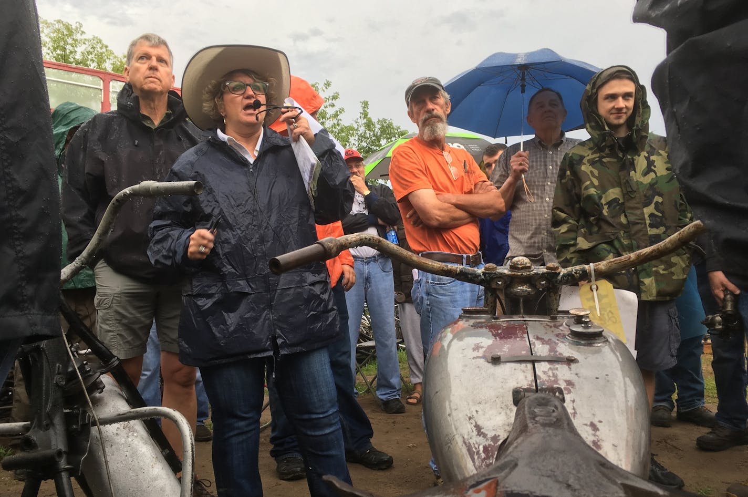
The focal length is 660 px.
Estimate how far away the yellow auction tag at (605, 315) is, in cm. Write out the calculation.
Edges: (606, 280), (623, 341)
Real size ~ 22.8 cm
Size in the image = sqrt((623 - 606)**2 + (341 - 280)**2) = 63 px
Distance = focal length * real size / size in the image = 660 * 22.8 / 63 = 238.9 cm
